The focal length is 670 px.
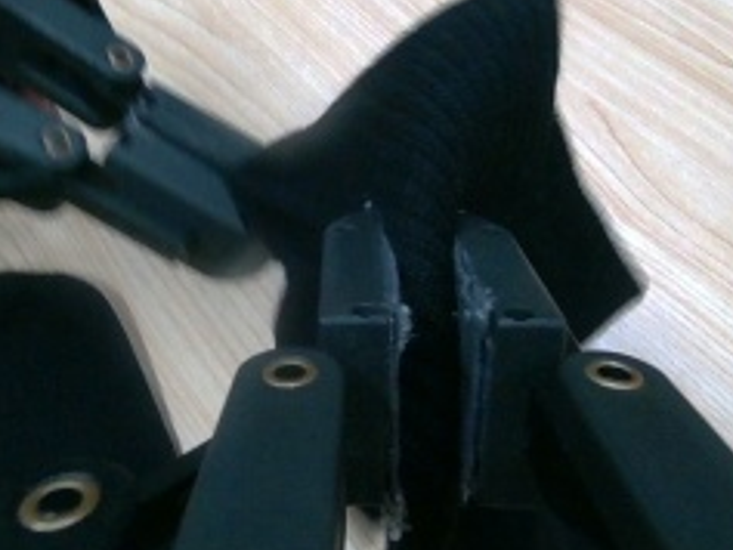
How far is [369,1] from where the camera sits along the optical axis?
0.297 m

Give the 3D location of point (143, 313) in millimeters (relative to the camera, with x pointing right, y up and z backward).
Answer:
(-75, -13, -225)

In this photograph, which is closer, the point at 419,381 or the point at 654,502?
the point at 654,502

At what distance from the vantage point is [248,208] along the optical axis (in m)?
0.120

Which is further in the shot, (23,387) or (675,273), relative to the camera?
(675,273)

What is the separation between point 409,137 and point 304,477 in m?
0.054

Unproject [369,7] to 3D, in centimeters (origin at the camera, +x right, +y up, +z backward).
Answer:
(0.1, 12.0, -29.5)

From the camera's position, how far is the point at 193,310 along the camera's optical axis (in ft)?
0.740

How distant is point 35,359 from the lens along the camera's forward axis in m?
0.197

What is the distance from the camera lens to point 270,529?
5.0 centimetres

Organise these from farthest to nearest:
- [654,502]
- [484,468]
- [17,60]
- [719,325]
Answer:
1. [719,325]
2. [17,60]
3. [484,468]
4. [654,502]

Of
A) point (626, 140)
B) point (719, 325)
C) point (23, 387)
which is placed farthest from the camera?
point (626, 140)

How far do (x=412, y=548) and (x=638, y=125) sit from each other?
217mm

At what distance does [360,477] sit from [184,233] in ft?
0.202

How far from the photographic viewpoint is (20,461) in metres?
0.179

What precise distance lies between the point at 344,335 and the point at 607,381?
2.7cm

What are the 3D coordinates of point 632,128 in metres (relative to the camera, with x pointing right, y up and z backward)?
(0.101, 0.056, -0.255)

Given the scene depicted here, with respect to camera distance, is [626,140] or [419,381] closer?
[419,381]

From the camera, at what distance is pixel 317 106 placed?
0.875ft

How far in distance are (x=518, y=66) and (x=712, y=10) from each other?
0.800ft

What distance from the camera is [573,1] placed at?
29.1cm

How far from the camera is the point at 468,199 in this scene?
97 mm

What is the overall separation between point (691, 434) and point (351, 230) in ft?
0.162
